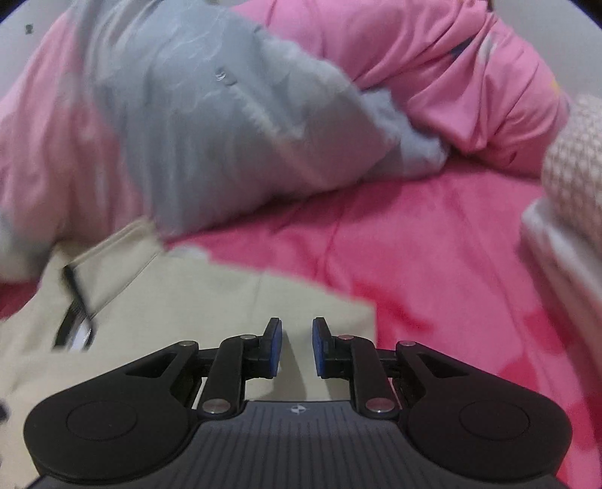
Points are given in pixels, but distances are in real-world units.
Operator: Length of the straight line joining the spot at pixel (358,233) and the spot at pixel (265,267)?
Robot: 3.5 inches
Operator: Find a pink sheet and give the pixel. Write 'skip' for anything that's not in the picture.
Robot: (433,245)
Operator: How far is the spot at pixel (472,257) from where the picture was taken?
Robot: 8.3 inches
